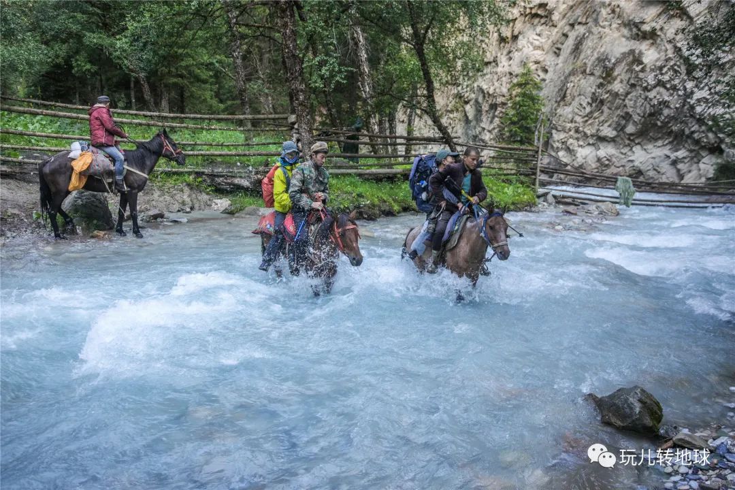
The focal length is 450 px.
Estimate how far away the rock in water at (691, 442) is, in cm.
339.8
